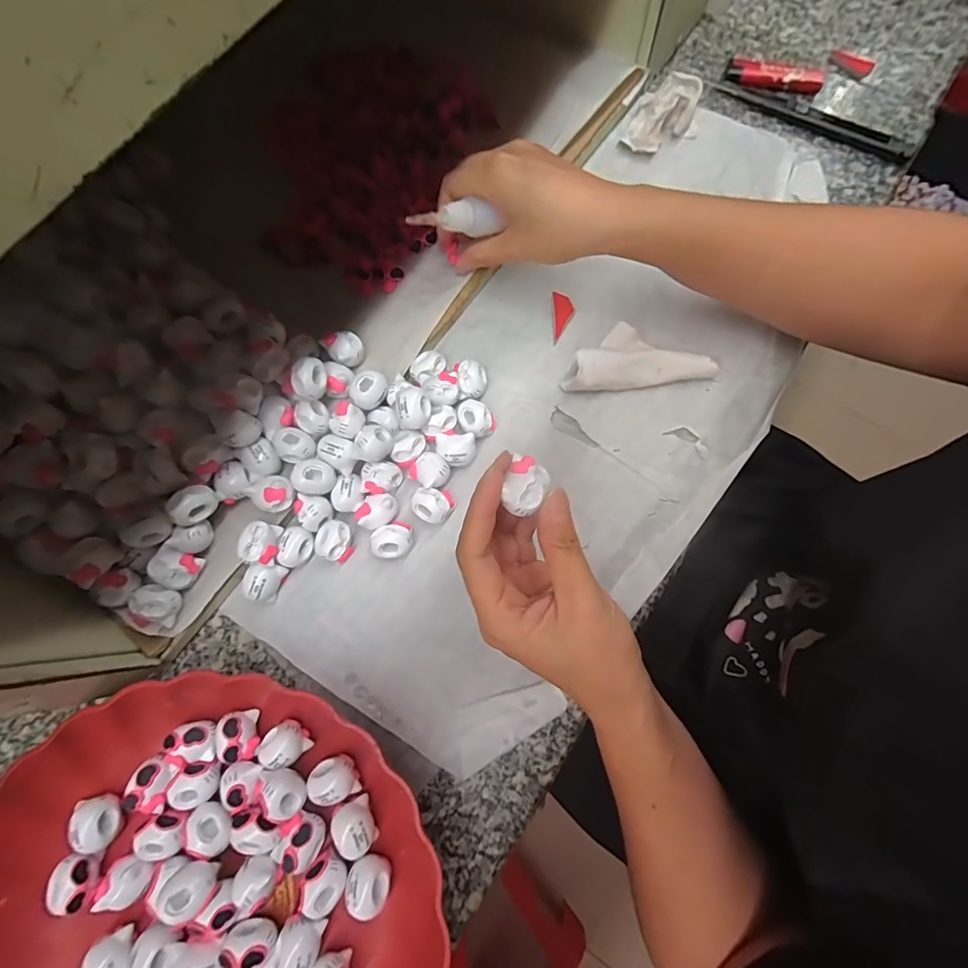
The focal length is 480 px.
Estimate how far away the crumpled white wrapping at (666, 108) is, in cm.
36.0
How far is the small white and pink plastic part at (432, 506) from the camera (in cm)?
30.1
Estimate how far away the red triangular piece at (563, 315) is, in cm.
33.9
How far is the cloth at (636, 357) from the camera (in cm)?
32.3
